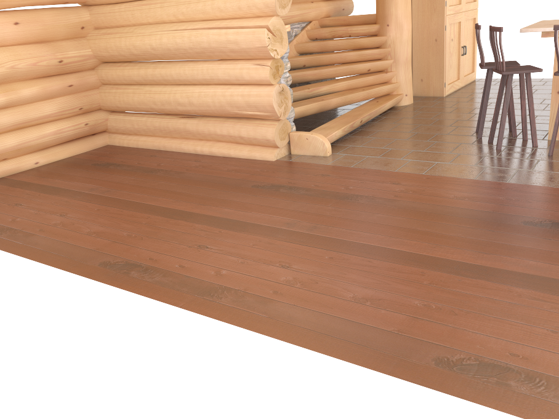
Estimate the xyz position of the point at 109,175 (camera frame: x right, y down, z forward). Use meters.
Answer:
(-2.04, -0.41, 6.58)

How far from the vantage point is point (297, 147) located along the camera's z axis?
6.64m

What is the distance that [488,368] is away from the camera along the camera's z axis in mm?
2666

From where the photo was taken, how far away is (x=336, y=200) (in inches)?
199

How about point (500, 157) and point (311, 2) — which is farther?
point (311, 2)

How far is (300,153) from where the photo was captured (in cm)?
665

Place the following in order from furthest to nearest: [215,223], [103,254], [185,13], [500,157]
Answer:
[185,13] > [500,157] > [215,223] > [103,254]

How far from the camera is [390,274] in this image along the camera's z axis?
3.64 meters

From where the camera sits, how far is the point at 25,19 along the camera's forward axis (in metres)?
6.97

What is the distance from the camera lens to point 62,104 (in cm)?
753

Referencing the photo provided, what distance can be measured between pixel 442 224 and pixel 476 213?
1.16 ft

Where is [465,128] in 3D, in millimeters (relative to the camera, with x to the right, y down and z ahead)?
(2428, -1055, 7101)

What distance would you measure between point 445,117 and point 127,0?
15.4 ft

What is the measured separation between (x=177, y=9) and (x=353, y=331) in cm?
512

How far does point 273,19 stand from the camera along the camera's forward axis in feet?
19.8

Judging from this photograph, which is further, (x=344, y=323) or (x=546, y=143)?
(x=546, y=143)

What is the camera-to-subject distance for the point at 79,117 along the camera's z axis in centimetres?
781

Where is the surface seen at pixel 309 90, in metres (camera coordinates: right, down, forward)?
(0.43, -1.71, 7.81)

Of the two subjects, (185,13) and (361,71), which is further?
(361,71)

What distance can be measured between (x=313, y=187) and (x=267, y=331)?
2.53m

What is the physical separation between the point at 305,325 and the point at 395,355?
57 centimetres

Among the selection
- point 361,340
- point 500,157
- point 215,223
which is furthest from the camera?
point 500,157

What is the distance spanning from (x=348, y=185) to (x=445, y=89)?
4.77 metres
